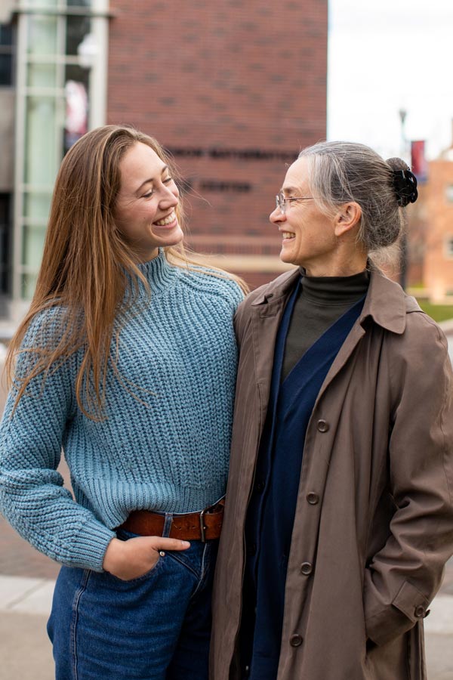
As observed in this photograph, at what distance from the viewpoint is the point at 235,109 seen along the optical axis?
1978 centimetres

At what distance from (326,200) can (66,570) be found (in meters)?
1.23

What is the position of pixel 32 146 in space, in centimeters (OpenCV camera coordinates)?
(-477, -475, 2084)

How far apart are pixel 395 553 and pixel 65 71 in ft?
65.4

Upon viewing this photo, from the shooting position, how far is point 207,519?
2.33 meters

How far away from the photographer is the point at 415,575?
6.81ft

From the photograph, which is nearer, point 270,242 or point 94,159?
point 94,159

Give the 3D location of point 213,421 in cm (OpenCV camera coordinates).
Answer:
(-4, 22, 233)

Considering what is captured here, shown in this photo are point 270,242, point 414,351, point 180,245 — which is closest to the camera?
point 414,351

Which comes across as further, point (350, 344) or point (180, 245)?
point (180, 245)

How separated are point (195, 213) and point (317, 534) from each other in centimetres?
1828

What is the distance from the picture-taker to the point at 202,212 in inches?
787

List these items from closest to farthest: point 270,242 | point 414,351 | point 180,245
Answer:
1. point 414,351
2. point 180,245
3. point 270,242

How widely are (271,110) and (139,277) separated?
18232 millimetres

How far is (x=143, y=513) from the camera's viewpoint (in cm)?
226

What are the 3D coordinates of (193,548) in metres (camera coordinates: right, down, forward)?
(-0.09, 0.57, 2.31)

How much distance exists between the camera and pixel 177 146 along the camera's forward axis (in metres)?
19.9

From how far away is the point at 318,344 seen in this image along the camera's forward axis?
2242mm

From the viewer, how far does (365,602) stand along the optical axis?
6.91 feet

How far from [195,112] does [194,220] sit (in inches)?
97.6

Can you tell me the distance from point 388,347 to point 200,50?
18.8 metres

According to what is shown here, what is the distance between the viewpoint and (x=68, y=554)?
217cm

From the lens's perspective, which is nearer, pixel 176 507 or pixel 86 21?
pixel 176 507
